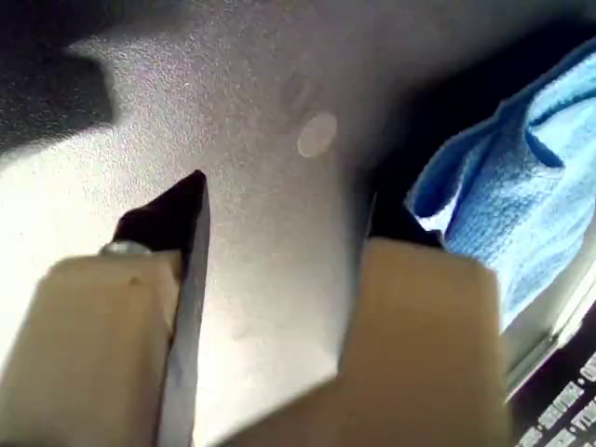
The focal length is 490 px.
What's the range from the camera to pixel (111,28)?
132 millimeters
